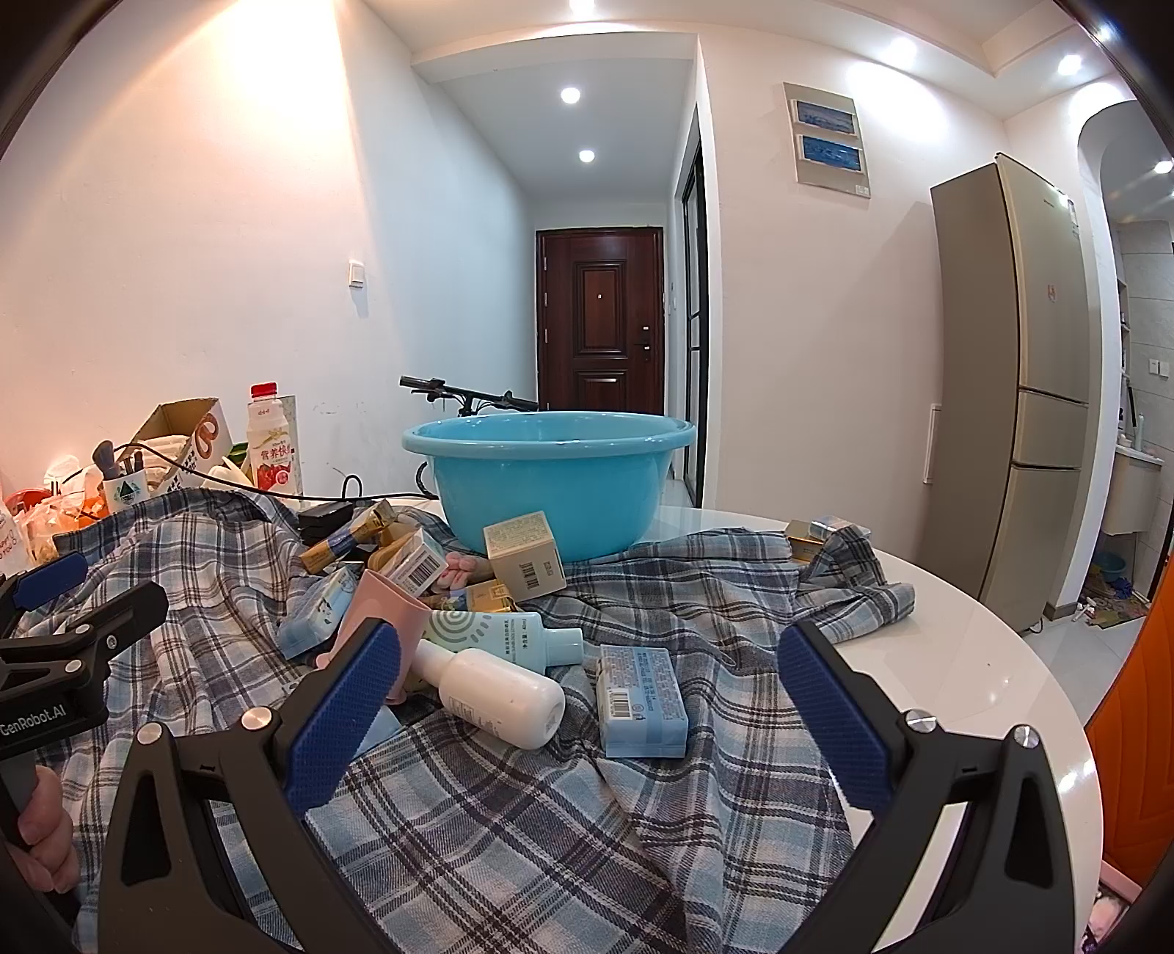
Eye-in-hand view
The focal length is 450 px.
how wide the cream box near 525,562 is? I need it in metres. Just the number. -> 0.050
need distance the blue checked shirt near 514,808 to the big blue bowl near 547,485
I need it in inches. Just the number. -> 9.6
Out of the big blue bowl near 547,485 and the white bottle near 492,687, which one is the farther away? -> big blue bowl
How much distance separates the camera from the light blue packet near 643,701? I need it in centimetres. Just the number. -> 20.8
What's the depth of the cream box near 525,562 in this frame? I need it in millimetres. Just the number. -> 325
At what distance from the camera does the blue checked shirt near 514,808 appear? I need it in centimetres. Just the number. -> 15.8
